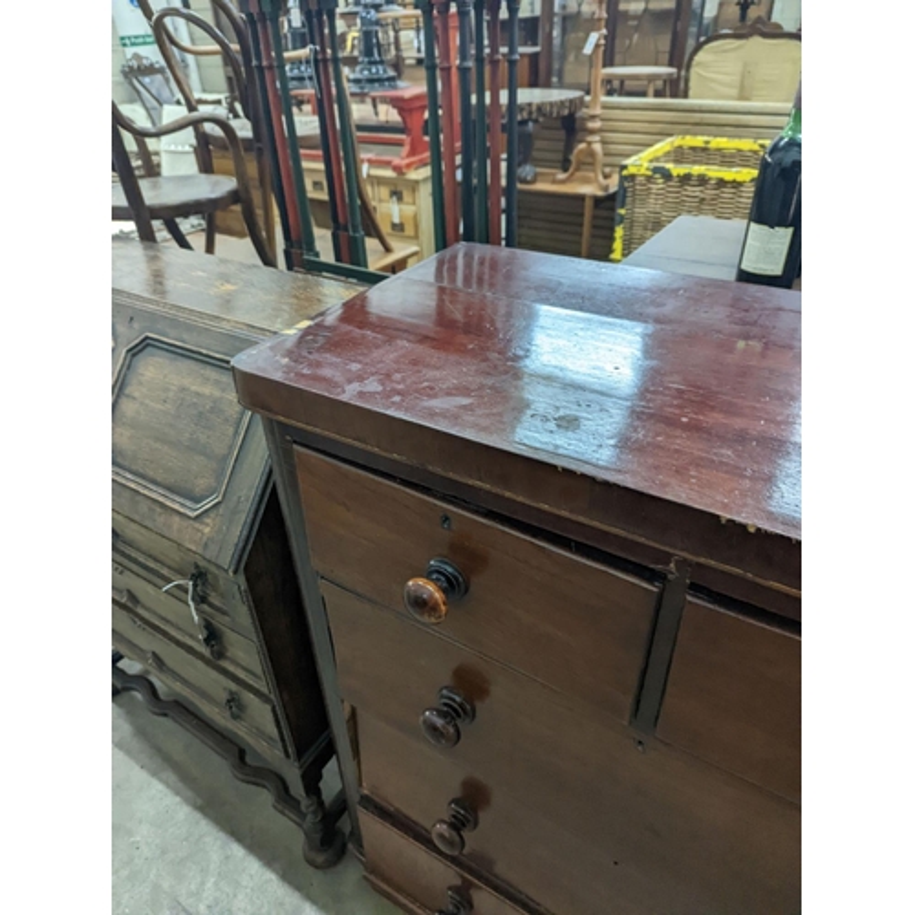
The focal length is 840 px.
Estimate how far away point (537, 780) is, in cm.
101.8
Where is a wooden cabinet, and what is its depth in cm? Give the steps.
Position in the image: (551, 581)
Edges: (474, 246), (634, 910)
Size in the image = √((634 - 474)² + (910 - 246)²) = 683 px
Physical size ≈ 72.1 cm
Depth = focal length × physical size / size in the image = 840 × 72.1 / 683 = 88.7 cm
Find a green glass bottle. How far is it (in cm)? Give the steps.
Position in the image: (776, 211)
Edges: (765, 284), (798, 86)
Size in the image = √((798 - 765)² + (284 - 86)²) = 201 px
Physical size ≈ 26.0 cm
Depth = focal length × physical size / size in the image = 840 × 26.0 / 201 = 108.7 cm
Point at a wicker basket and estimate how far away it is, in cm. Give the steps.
Position in the image: (683, 185)
Edges: (617, 216), (769, 143)
Size in the image = √((769 - 617)² + (216 - 143)²) = 169 px
Physical size ≈ 40.7 cm
Depth = focal length × physical size / size in the image = 840 × 40.7 / 169 = 202.3 cm
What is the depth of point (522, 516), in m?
0.814
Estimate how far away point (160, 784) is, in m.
1.718
